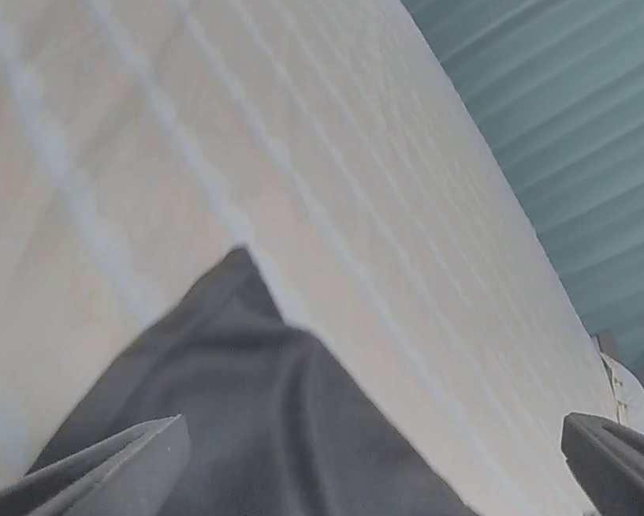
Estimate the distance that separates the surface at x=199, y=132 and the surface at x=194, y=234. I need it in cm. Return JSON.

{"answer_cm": 6.9}

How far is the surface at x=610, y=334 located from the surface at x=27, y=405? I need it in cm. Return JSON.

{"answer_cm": 187.2}

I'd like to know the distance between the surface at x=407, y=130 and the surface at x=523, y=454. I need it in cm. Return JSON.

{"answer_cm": 44.0}

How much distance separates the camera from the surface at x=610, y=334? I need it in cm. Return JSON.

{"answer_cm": 144.7}

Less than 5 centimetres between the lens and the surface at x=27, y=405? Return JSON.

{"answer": false}

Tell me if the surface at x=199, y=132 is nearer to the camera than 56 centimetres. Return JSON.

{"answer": true}

